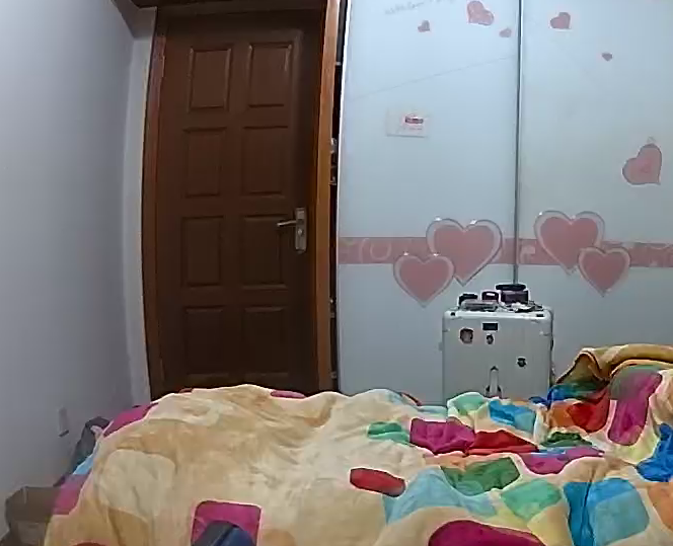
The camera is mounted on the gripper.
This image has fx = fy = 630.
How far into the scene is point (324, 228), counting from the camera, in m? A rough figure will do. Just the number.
2.31
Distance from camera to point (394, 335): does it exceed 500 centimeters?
No
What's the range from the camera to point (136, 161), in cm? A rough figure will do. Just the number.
295
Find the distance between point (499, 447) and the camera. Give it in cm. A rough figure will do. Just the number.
113
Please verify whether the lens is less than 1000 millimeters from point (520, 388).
No
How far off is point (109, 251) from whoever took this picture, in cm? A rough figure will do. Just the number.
279
